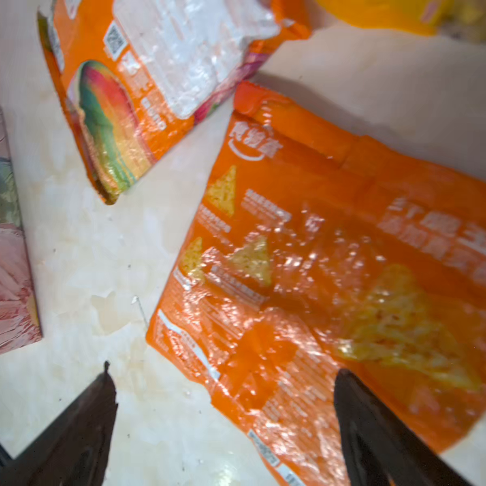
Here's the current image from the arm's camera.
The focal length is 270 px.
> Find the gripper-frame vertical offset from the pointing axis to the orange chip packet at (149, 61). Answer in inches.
up by 3.8 in
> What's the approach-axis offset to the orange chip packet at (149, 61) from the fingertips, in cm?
8.6 cm
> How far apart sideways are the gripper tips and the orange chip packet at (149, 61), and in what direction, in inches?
left by 1.3 in
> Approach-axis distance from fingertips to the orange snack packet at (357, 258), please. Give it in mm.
17 mm
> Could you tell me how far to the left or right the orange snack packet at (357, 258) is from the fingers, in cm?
right by 4.7 cm
